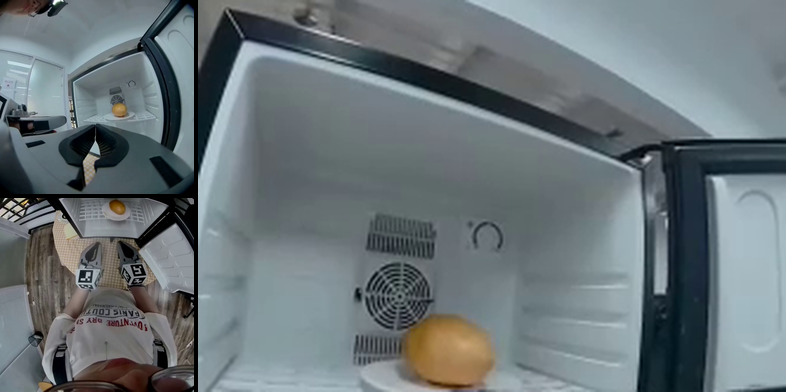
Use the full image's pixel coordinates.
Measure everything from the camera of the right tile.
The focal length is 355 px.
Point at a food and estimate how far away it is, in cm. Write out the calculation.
Position in the image: (451, 348)
Edges: (401, 351), (494, 351)
Span in pixels = 494 − 401 = 93 px
True span ≈ 8.5 cm
Depth = focal length × true span / span in pixels = 355 × 8.5 / 93 = 32.4 cm
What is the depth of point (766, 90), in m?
2.685
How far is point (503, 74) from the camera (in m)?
3.193
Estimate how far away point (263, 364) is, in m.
0.318
